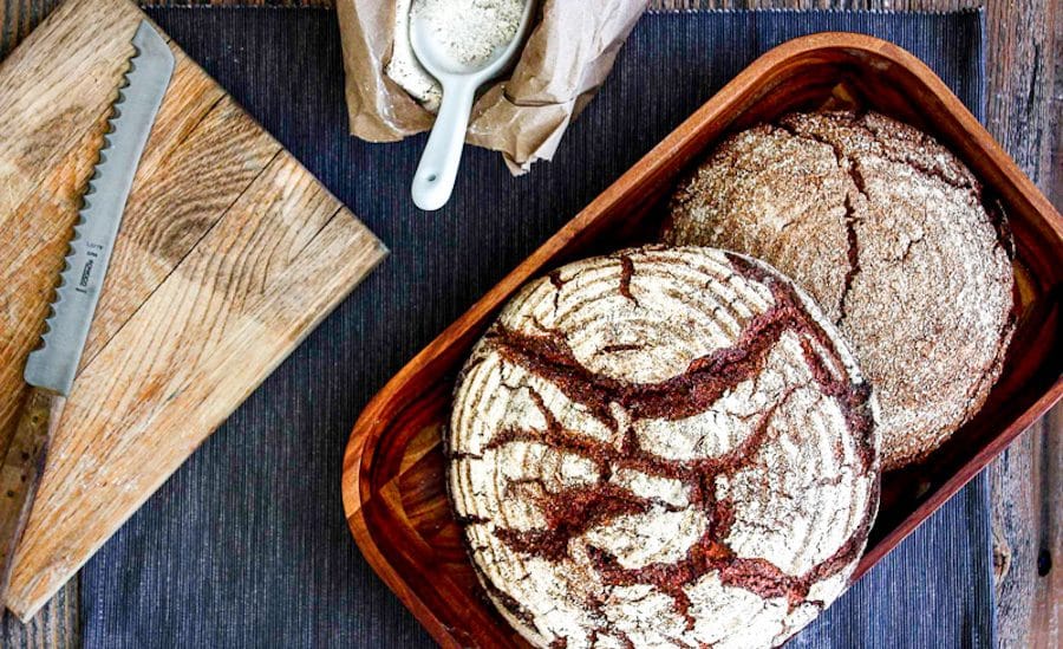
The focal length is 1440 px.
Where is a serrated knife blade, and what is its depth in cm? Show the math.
Location: (103, 213)
Endpoints: (46, 387), (156, 32)
Size in pixels = sqrt((156 - 46)^2 + (387 - 32)^2) = 372 px
Physical size: about 21.3 cm
Depth = focal length * physical size / size in pixels = 1440 * 21.3 / 372 = 82.5 cm
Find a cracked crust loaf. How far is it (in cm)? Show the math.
Location: (869, 254)
Endpoints: (749, 130), (993, 382)
Size in pixels = sqrt((993 - 749)^2 + (382 - 130)^2) = 351 px
Physical size: about 19.1 cm
Depth = focal length * physical size / size in pixels = 1440 * 19.1 / 351 = 78.4 cm
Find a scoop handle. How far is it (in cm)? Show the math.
Location: (444, 147)
Endpoints: (425, 209), (464, 79)
Size in pixels = sqrt((464 - 425)^2 + (209 - 79)^2) = 136 px
Physical size: about 7.3 cm
Depth = focal length * physical size / size in pixels = 1440 * 7.3 / 136 = 77.3 cm
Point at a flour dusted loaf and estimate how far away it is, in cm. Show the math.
Location: (663, 453)
Endpoints: (447, 453), (875, 456)
Size in pixels = sqrt((875 - 447)^2 + (456 - 453)^2) = 428 px
Physical size: about 21.8 cm
Depth = focal length * physical size / size in pixels = 1440 * 21.8 / 428 = 73.3 cm
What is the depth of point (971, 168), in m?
0.82
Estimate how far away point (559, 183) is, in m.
0.86
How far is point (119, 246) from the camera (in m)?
0.83
